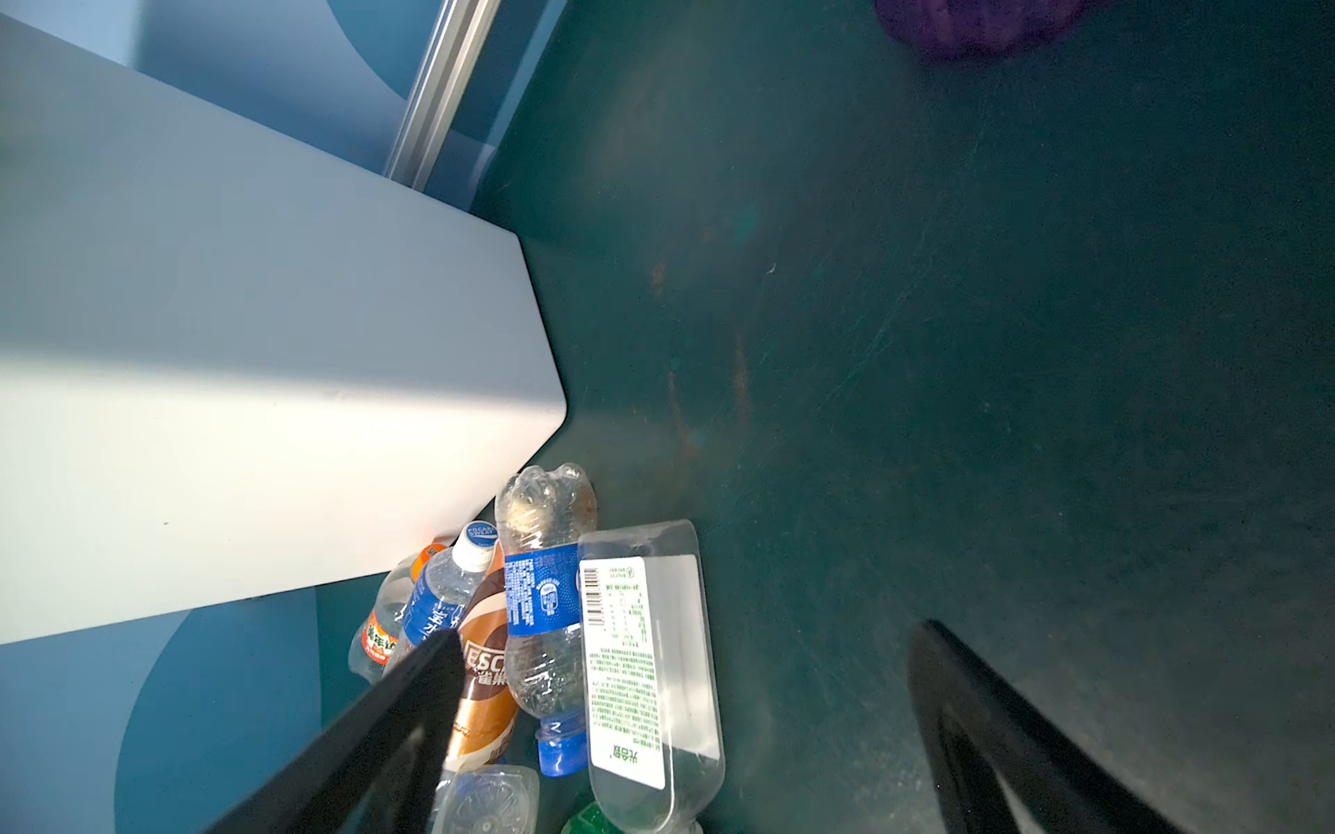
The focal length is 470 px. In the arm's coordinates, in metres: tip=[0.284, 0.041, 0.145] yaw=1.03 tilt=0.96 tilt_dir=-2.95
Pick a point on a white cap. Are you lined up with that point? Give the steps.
White cap: pixel (475, 548)
Spot straight below the gripper: (893, 567)
Error right in the picture ≈ -0.282 m
Error up in the picture ≈ -0.012 m (measured in the arm's xy plane; from this camera angle, the point appears above the landing spot)
Picture right, in the arm's axes = (cos(yaw), sin(yaw)) = (cos(1.03), sin(1.03)) = (0.515, 0.857)
Picture up, in the arm's axes = (-sin(yaw), cos(yaw)) = (-0.857, 0.515)
Move = error right × picture right + error up × picture up = -0.282 × (0.515, 0.857) + (-0.012) × (-0.857, 0.515) = (-0.135, -0.248) m
Goal = tip + move = (0.284, 0.041) + (-0.135, -0.248) = (0.149, -0.207) m
Length of the move = √((-0.135)² + (-0.248)²) = 0.282 m
Lined up (within 0.02 m)? 0.282 ≥ 0.02, so no
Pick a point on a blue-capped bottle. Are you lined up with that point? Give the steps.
Blue-capped bottle: pixel (544, 502)
Spot straight below the gripper: (893, 567)
Error right in the picture ≈ -0.183 m
Error up in the picture ≈ 0.022 m
Picture right, in the arm's axes = (cos(yaw), sin(yaw)) = (cos(1.03), sin(1.03)) = (0.515, 0.857)
Picture up, in the arm's axes = (-sin(yaw), cos(yaw)) = (-0.857, 0.515)
Move = error right × picture right + error up × picture up = -0.183 × (0.515, 0.857) + 0.022 × (-0.857, 0.515) = (-0.113, -0.146) m
Goal = tip + move = (0.284, 0.041) + (-0.113, -0.146) = (0.171, -0.105) m
Length of the move = √((-0.113)² + (-0.146)²) = 0.185 m
Lined up (within 0.02 m)? 0.185 ≥ 0.02, so no
